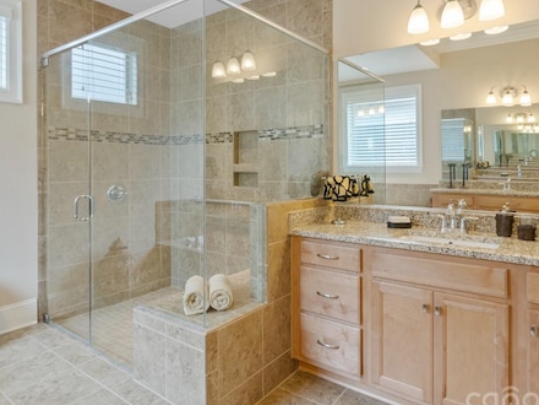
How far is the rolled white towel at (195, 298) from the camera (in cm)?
185.0
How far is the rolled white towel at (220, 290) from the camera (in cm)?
190.2
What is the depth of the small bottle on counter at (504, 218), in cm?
189.6
